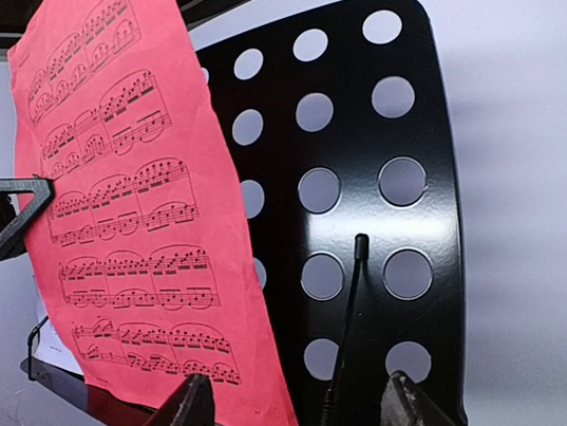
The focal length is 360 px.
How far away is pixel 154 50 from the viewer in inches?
6.07

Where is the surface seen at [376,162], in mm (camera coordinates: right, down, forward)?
(44, -24, 166)

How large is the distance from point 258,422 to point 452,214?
14.8 centimetres

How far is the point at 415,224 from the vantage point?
0.509 feet

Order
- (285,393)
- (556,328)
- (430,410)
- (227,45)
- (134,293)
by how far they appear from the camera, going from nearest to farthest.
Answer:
(430,410) → (285,393) → (134,293) → (227,45) → (556,328)

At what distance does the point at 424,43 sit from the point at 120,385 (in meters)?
0.29

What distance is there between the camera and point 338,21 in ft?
0.59

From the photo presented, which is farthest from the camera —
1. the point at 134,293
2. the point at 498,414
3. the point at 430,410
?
the point at 498,414

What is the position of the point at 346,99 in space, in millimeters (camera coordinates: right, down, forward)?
(32, -58, 176)

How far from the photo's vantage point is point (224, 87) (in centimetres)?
21.6

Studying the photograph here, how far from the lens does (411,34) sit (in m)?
0.16

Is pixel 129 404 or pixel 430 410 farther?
pixel 129 404

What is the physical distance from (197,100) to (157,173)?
4.4 cm

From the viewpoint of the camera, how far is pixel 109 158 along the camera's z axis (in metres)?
0.19

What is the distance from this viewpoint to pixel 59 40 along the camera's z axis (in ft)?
0.63

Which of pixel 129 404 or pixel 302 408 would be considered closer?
pixel 302 408

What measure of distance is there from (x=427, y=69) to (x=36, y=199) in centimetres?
26.9

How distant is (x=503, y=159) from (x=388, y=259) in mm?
392

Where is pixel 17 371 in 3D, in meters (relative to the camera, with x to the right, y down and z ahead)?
(-0.591, 0.358, 0.592)

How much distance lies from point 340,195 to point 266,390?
0.11 metres

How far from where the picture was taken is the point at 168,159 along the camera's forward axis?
0.553 feet

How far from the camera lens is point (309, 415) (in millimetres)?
170

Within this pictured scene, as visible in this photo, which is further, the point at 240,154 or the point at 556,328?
the point at 556,328
